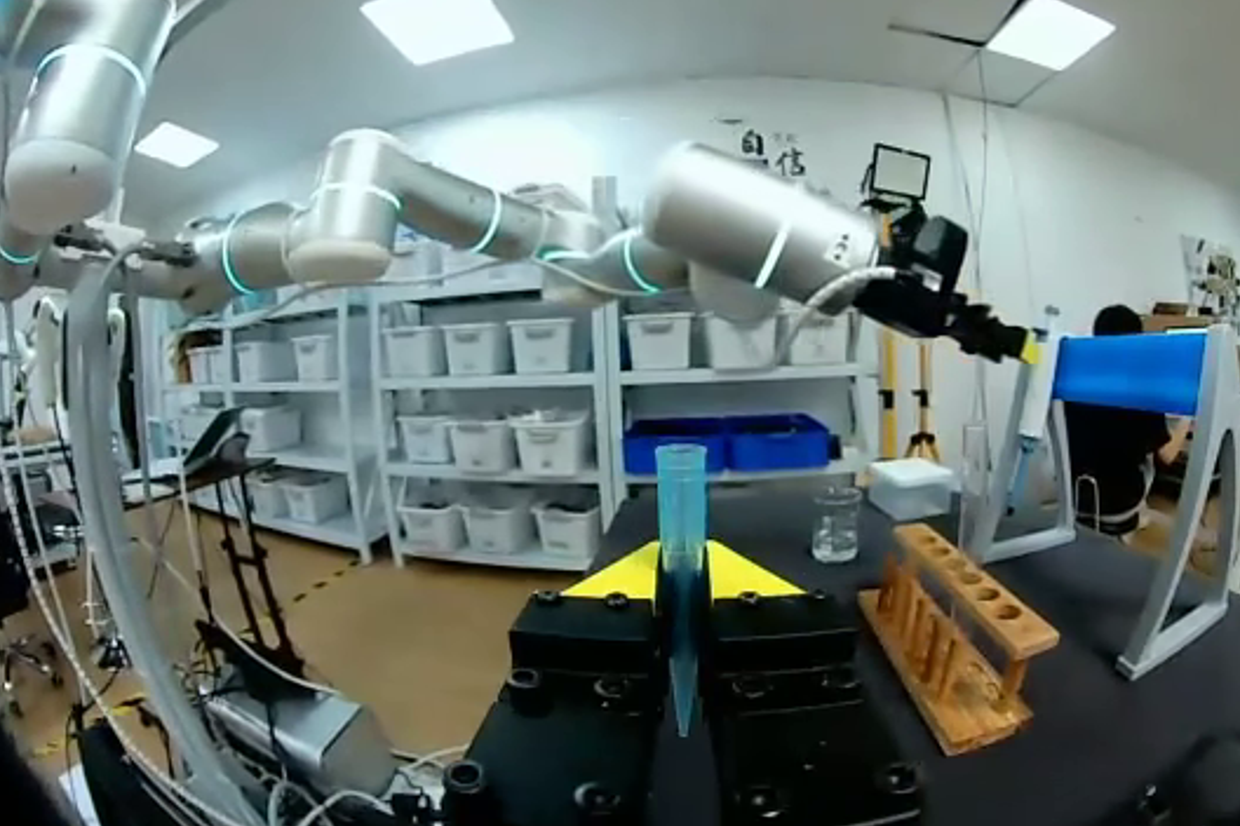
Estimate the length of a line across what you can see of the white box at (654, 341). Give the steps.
True size ~ 25.6 cm
Opposite edges: (628, 341), (689, 341)
Size in pixels = 689 - 628 = 61 px
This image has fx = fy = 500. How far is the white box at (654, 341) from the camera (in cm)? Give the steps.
Distance from the camera = focal length * true size / size in pixels = 500 * 25.6 / 61 = 209.8 cm
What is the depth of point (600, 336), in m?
2.041
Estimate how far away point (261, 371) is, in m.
2.175
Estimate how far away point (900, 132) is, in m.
2.504
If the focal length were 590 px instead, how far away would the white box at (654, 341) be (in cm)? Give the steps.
Distance from the camera = focal length * true size / size in pixels = 590 * 25.6 / 61 = 247.6 cm
